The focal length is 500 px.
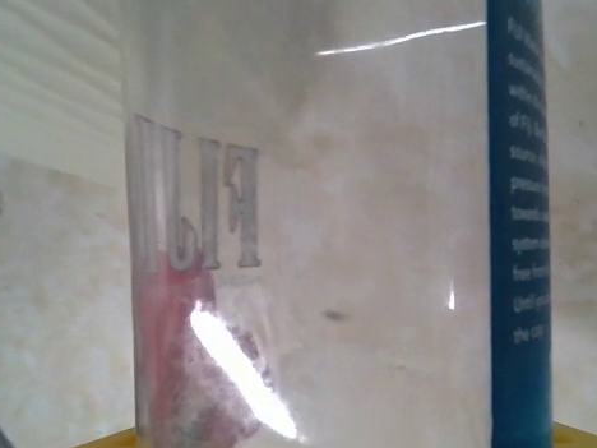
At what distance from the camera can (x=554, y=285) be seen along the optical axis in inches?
8.09

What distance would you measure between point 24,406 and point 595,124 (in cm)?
41.8

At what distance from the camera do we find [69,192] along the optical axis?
430 mm

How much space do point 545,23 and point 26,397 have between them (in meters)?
0.42

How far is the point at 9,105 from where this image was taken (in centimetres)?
23.2

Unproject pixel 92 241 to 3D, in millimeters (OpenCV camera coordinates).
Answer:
(-157, 14, 393)

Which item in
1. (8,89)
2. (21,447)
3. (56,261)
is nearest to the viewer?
(8,89)

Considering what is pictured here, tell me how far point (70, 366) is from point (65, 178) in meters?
0.16

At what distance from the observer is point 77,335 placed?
37.1 centimetres

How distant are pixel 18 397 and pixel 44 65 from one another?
282 mm

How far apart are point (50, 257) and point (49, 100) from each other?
22.0 cm

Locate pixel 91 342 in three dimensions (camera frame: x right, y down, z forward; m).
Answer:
(-0.146, 0.084, 0.361)

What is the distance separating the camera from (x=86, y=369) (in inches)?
13.99

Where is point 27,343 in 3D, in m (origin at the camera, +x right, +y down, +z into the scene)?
(-0.213, 0.095, 0.403)

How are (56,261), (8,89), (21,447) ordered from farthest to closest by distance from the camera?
(56,261) > (21,447) > (8,89)

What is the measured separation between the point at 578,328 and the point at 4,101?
10.34 inches

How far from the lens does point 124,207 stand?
1.252ft

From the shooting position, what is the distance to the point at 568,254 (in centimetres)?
20.6

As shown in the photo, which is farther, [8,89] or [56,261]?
[56,261]

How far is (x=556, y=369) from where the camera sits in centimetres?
19.6

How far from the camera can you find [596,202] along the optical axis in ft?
0.68
